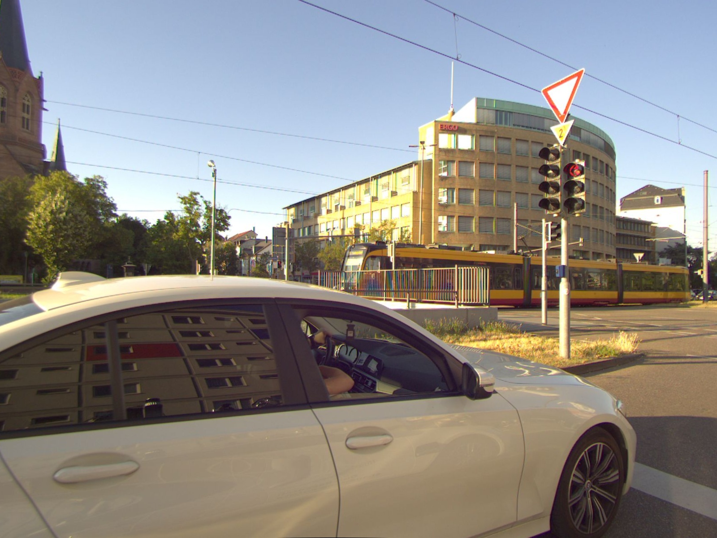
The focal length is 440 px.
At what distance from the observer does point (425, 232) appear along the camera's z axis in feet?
230

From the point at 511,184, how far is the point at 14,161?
7897 centimetres

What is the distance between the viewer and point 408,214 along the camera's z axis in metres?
68.6

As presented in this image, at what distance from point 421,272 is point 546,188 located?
8.04 metres

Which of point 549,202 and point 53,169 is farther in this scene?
point 53,169

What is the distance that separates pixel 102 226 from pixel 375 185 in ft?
145

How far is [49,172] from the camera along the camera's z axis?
5148cm

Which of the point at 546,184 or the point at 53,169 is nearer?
the point at 546,184

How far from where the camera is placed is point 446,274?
47.7ft

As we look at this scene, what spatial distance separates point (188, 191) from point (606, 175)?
67646 millimetres

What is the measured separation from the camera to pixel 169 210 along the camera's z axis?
52.5 meters

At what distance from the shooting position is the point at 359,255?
2322 cm

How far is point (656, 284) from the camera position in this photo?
3864 centimetres

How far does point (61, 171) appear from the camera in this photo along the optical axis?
5468cm

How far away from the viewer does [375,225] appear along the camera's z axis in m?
67.9

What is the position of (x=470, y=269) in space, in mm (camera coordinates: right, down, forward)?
(3223, 18, 12866)

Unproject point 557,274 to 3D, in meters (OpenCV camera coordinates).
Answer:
(3.34, 0.09, 7.60)

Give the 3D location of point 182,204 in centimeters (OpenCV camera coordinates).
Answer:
(-2128, -749, 5226)

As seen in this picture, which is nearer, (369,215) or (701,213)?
(701,213)

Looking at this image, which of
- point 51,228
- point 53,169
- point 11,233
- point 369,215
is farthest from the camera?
point 369,215

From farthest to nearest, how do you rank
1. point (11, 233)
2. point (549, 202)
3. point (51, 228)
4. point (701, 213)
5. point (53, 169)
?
point (11, 233)
point (53, 169)
point (701, 213)
point (51, 228)
point (549, 202)

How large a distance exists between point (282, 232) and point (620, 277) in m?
27.1

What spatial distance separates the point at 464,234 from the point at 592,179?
27.0 metres
